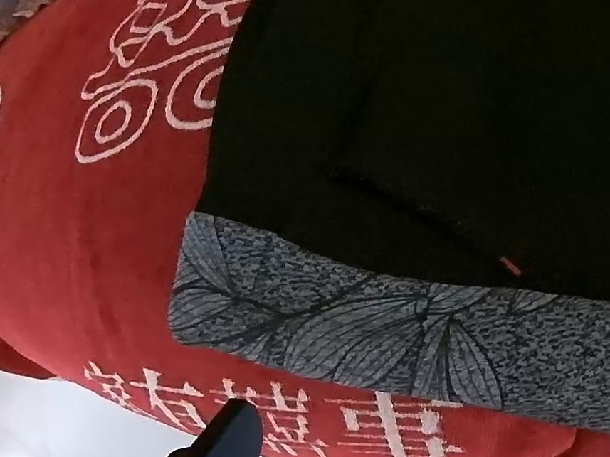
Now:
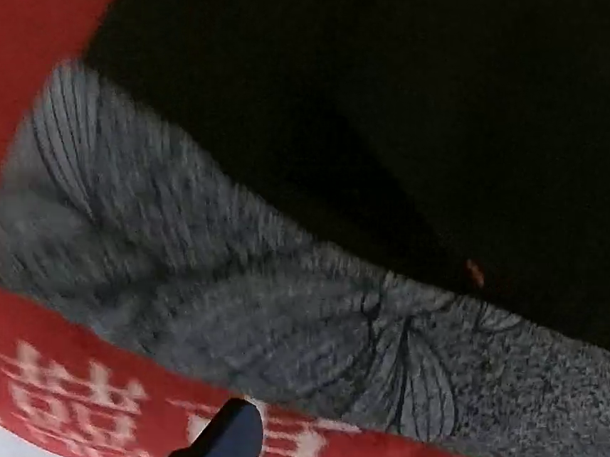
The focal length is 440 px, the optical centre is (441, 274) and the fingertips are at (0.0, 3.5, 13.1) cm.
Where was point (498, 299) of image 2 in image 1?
[532, 284]
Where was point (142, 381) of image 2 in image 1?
[304, 388]
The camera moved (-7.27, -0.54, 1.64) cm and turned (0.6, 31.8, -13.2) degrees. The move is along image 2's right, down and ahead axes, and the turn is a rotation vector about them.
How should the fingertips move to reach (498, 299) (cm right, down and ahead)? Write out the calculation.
Same point in image 1: (532, 284)
Lens distortion: small
With the camera's turn undone = (532, 284) rotated by (-0.6, -31.8, 13.2) degrees = (277, 281)
Shift in x = 277 − 498 = -221 px
Pixels from centre = 277 − 441 = -164 px
Depth = (focal length × move right − pixels from centre × move ahead) / shift = (440 × (-7.27) − (-164) × 1.64) / (-221) = (-3198.8 − (-268.96)) / (-221) = -2929.84 / (-221) = 13.3 cm
Right of the camera = (x − centre x) × depth / focal length = (498 − 441) × 13.3 / 440 = 1.7 cm
Down from the camera = (y − centre y) × depth / focal length = (299 − 274) × 13.3 / 440 = 0.8 cm
Offset = (right, down, depth) − fingertips = (1.7, 0.8, 13.3) − (0.0, 3.5, 13.1) = (1.7, -2.7, 0.2) cm
Between the fingers? no
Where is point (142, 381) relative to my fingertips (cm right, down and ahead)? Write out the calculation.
Same point in image 1: (304, 388)
Lens distortion: too large to triangulate
Depth by eye ≈ 11.3 cm
Right of the camera ≈ -9.5 cm
Down from the camera ≈ 3.4 cm
Offset = (right, down, depth) − fingertips = (-9.5, 3.4, 11.3) − (0.0, 3.5, 13.1) = (-9.5, -0.1, -1.8) cm
Between the fingers? no
